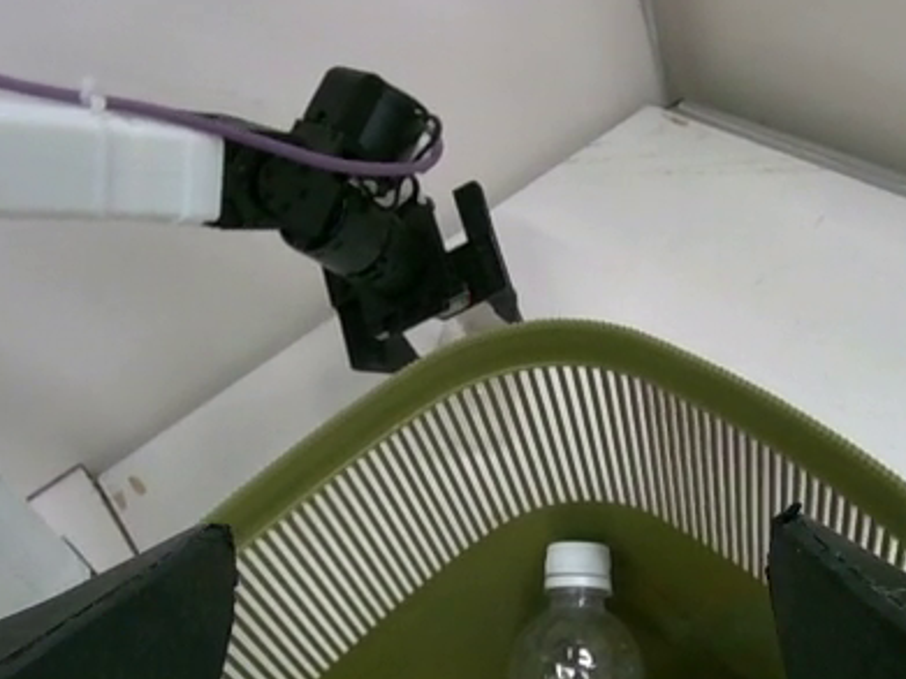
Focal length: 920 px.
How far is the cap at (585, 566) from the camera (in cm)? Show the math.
Real size ≈ 3.0 cm
Endpoints: (545, 566), (610, 566)
Apparent size = 610 − 545 = 65 px
Depth = focal length × real size / apparent size = 920 × 3.0 / 65 = 42.5 cm
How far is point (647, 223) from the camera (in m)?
0.872
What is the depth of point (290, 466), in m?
0.338
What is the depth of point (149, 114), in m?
0.469
